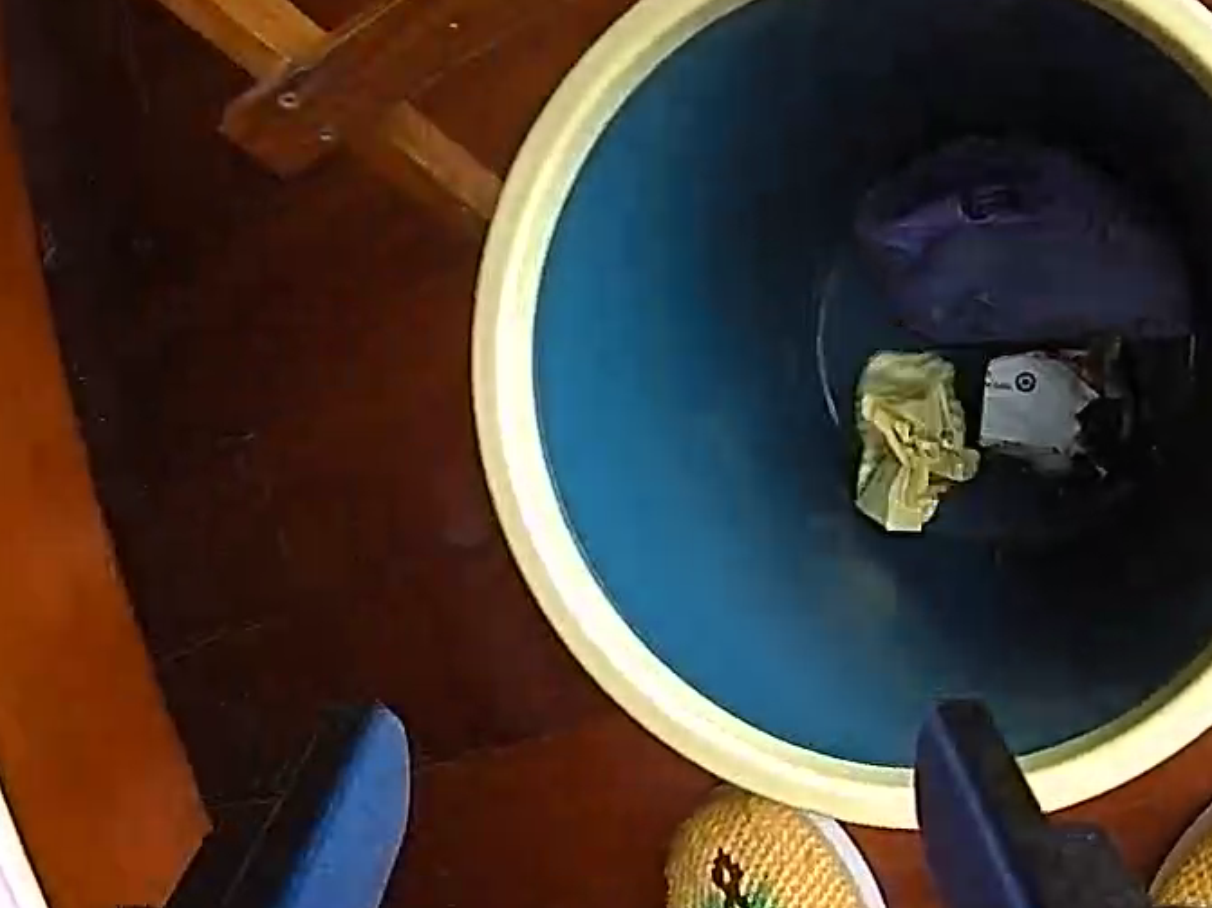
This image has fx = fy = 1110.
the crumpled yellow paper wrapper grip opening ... 51 millimeters.
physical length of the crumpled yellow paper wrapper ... 82 millimeters.
